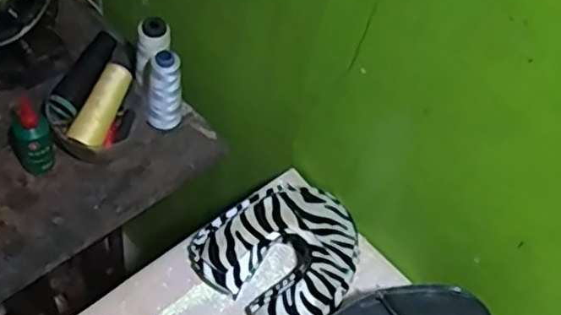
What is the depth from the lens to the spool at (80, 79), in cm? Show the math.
Edge pixels: (111, 34), (51, 124)
Physical size across the line of sight ≈ 13.3 cm
Size in pixels = sqrt((111 - 51)^2 + (124 - 34)^2) = 108 px
Focal length ≈ 640 px
Distance from the camera = focal length * physical size / size in pixels = 640 * 13.3 / 108 = 78.8 cm
